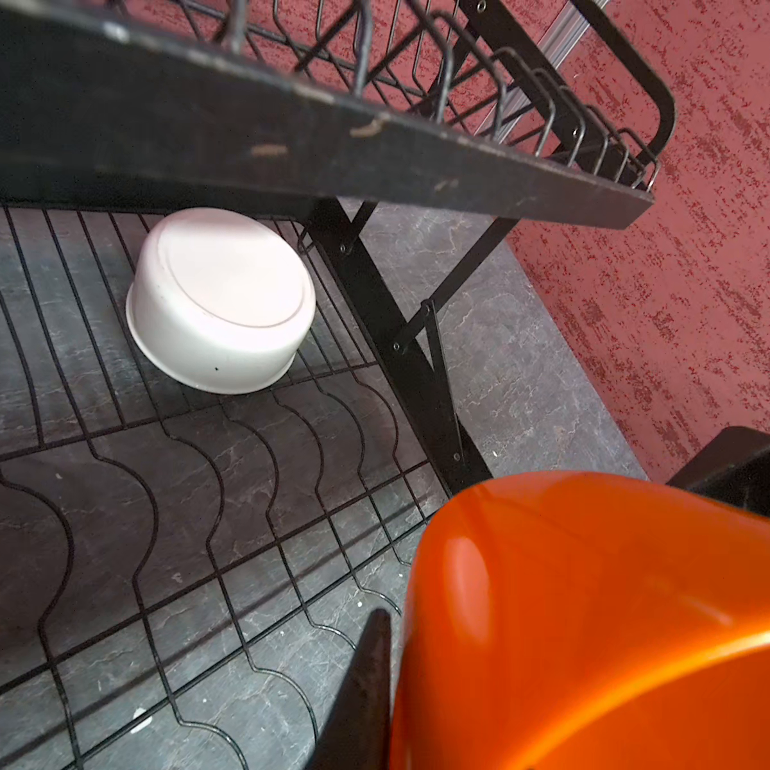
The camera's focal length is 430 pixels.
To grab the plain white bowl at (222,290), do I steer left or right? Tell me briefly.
Easy: left.
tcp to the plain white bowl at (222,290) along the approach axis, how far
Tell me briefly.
18.3 cm forward.
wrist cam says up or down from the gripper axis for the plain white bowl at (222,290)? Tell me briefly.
Up, as the camera sees it.
